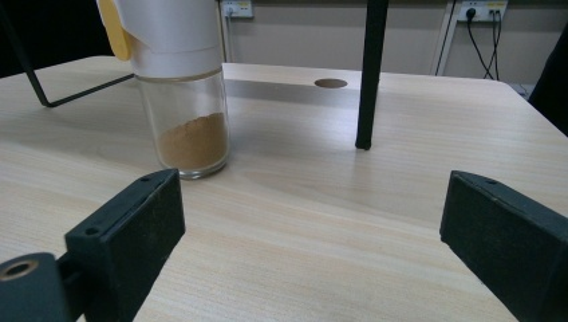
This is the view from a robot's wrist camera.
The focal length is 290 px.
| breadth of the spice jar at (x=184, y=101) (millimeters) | 64 |
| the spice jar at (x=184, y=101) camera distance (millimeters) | 227 |
